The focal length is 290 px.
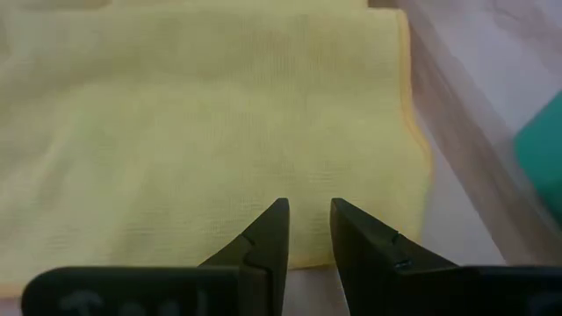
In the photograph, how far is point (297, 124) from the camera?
0.142 m

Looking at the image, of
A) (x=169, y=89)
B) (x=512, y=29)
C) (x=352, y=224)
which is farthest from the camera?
(x=512, y=29)

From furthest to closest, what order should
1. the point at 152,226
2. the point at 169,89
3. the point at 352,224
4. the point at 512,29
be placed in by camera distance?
the point at 512,29 → the point at 169,89 → the point at 152,226 → the point at 352,224

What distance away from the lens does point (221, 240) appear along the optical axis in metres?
0.117

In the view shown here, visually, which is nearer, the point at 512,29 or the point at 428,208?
the point at 428,208

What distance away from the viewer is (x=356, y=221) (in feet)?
0.272

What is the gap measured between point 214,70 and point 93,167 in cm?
7.4

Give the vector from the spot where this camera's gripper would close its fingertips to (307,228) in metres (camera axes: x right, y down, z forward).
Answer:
(0.000, 0.011, 0.011)

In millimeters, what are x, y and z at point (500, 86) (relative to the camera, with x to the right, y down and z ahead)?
(128, -43, 165)

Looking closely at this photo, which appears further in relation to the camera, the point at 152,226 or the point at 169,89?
the point at 169,89

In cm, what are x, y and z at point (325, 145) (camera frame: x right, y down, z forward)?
(2.1, -0.7, 13.7)

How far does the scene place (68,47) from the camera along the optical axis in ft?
0.459

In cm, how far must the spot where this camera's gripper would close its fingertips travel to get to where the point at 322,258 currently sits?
2.3

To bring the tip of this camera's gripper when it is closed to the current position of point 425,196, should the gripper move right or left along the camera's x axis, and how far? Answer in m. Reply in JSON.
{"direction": "right", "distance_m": 0.055}

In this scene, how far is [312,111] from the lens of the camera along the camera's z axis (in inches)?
5.74

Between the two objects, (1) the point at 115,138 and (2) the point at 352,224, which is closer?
(2) the point at 352,224

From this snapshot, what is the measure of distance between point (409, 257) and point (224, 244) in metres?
0.076

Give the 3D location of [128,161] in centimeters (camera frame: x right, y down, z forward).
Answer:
(-6.9, 0.1, 12.8)

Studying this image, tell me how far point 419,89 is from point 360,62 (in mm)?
38

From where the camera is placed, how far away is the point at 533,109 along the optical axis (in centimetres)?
15.8

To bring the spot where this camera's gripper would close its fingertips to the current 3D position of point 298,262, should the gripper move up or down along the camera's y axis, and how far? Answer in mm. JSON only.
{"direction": "down", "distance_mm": 22}

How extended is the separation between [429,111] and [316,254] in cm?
10.0

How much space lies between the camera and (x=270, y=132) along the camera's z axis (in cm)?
13.9

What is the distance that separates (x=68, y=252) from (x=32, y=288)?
3.67 inches

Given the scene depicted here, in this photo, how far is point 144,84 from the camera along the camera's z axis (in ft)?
0.476

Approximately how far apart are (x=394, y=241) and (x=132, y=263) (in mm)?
98

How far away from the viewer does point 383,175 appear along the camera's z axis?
0.433 feet
